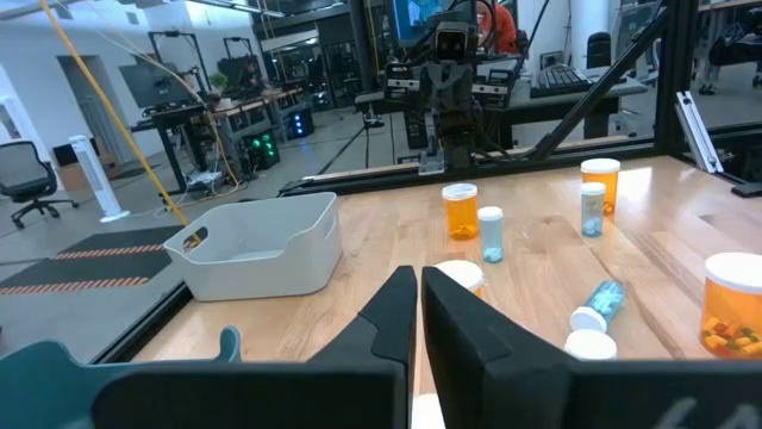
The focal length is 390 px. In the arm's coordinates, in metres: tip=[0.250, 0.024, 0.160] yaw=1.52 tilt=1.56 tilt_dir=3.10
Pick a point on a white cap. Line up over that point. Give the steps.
White cap: pixel (591, 346)
Where the gripper would land: below the picture
Error right in the picture ≈ 0.093 m
Error up in the picture ≈ 0.091 m
Picture right, in the arm's axes = (cos(yaw), sin(yaw)) = (cos(1.52), sin(1.52)) = (0.051, 0.999)
Picture up, in the arm's axes = (-sin(yaw), cos(yaw)) = (-0.999, 0.051)
Move = error right * picture right + error up * picture up = 0.093 * (0.051, 0.999) + 0.091 * (-0.999, 0.051) = (-0.086, 0.098) m
Goal = tip + move = (0.250, 0.024) + (-0.086, 0.098) = (0.164, 0.122) m
Length of the move = sqrt((-0.086)^2 + 0.098^2) = 0.130 m
Already lined up (within 0.02 m)? 0.130 >= 0.02, so no
